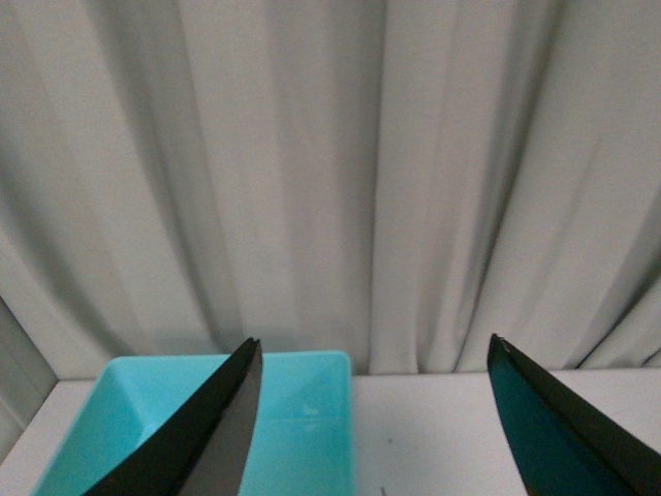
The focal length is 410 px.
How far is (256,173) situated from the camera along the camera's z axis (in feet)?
1.059

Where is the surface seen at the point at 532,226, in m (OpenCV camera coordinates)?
(0.172, -0.023, 0.349)

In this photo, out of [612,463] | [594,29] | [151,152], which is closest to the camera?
[612,463]

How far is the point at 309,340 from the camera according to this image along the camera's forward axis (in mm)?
455

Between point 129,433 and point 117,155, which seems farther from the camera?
point 129,433

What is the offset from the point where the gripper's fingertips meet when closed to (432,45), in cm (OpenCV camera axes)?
(5.6, -15.4, 15.9)

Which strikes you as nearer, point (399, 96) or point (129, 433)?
point (399, 96)

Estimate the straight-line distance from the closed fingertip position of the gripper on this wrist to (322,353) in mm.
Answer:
303

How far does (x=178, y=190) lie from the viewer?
347 millimetres

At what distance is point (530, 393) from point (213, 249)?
0.338 metres

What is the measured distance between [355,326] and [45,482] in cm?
29.8

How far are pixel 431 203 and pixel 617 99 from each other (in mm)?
144

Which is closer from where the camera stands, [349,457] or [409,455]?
[349,457]

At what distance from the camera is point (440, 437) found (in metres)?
0.433

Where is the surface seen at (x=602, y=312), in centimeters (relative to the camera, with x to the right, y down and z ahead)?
(29.0, 6.2, 43.6)

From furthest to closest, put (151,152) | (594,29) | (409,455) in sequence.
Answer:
(409,455) > (151,152) > (594,29)

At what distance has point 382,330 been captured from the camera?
1.448ft

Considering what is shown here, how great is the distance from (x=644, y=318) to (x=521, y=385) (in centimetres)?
45.7

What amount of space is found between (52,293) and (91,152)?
178mm

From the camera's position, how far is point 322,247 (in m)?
0.377

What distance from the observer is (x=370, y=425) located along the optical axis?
44.6 centimetres

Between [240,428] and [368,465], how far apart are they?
1.236 feet

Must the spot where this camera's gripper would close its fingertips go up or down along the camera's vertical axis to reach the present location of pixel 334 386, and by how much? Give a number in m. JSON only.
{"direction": "down", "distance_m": 0.115}

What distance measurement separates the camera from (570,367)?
1.646ft

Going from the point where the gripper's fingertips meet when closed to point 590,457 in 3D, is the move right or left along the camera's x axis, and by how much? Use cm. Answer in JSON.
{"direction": "right", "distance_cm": 3.3}

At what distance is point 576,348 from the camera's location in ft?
1.566

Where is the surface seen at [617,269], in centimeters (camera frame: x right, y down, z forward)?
(26.9, 1.4, 38.2)
